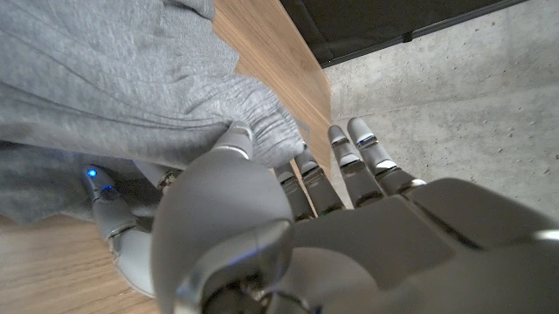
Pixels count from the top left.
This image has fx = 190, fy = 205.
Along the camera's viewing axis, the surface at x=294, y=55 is 0.538 meters out.
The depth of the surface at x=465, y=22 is 0.588 meters.
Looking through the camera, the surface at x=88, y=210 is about 0.158 meters away.
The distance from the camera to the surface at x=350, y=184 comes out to 0.113 meters.
